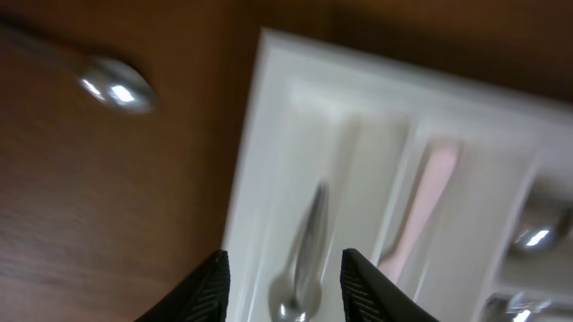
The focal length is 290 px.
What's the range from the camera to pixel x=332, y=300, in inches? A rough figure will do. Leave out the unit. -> 9
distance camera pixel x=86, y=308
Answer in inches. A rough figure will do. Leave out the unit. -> 9
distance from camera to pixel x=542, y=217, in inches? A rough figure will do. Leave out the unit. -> 9
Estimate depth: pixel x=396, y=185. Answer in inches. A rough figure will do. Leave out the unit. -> 9
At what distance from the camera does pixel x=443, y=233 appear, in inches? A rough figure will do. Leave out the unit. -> 9
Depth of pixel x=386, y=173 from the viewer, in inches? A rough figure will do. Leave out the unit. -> 9
